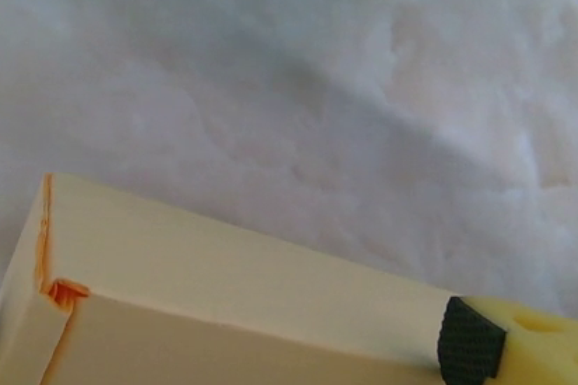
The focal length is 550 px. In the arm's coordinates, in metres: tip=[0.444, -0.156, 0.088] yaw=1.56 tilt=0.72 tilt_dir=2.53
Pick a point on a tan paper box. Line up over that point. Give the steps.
Tan paper box: at (156, 326)
Where the gripper would land: (212, 321)
Error right in the image ≈ -0.015 m
Error up in the image ≈ 0.003 m
Image right, in the arm's axes = (cos(yaw), sin(yaw)) = (cos(1.56), sin(1.56)) = (0.011, 1.000)
Image up, in the arm's axes = (-sin(yaw), cos(yaw)) = (-1.000, 0.011)
Move = error right * image right + error up * image up = -0.015 * (0.011, 1.000) + 0.003 * (-1.000, 0.011) = (-0.003, -0.015) m
Goal = tip + move = (0.444, -0.156) + (-0.003, -0.015) = (0.441, -0.171) m
Distance to move = sqrt((-0.003)^2 + (-0.015)^2) = 0.015 m
Lined up already (within 0.02 m)? 0.015 < 0.02, so yes
